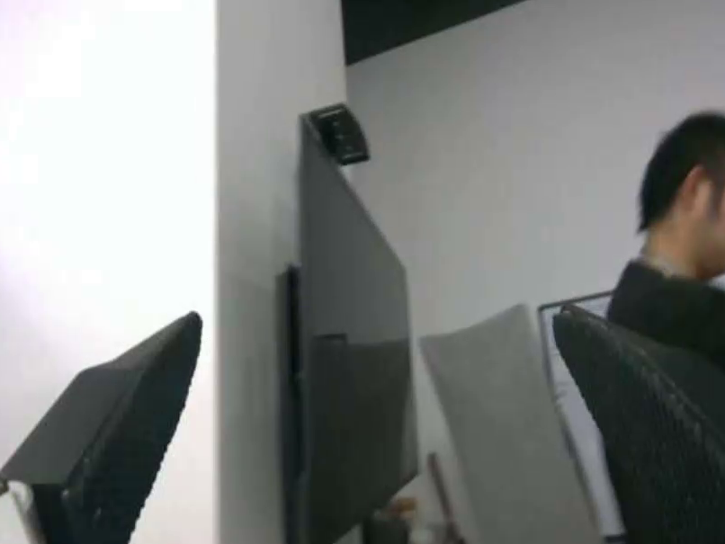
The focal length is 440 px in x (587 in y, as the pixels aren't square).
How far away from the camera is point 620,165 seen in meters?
2.65

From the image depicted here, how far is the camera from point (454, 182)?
300.4 cm

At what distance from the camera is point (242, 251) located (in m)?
0.92

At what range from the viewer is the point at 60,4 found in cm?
106.1

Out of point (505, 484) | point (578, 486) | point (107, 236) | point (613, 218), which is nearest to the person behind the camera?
point (107, 236)

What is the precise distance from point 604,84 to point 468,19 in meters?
0.95

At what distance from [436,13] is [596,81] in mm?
1117

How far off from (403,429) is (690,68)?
8.271 feet

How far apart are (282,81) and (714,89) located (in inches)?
101.97

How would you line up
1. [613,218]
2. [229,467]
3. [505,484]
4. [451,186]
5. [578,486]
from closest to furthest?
[229,467]
[578,486]
[505,484]
[613,218]
[451,186]

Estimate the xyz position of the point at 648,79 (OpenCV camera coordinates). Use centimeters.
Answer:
(168.8, -85.6, 267.3)

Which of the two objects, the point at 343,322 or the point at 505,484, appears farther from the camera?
the point at 505,484

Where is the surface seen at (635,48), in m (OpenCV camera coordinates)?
(1.649, -1.018, 2.729)

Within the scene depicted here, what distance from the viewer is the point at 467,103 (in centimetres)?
306.0

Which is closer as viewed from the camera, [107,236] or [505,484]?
[107,236]

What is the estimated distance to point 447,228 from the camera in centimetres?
297.1

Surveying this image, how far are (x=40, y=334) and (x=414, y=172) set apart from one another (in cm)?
251.8

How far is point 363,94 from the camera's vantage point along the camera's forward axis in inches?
132.24

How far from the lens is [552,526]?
141.5cm

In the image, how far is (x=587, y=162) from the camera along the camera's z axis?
2.72m

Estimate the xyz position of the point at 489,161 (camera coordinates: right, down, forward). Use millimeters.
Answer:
(836, -547, 2942)

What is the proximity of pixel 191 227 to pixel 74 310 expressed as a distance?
0.32m

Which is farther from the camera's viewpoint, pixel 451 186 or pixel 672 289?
pixel 451 186
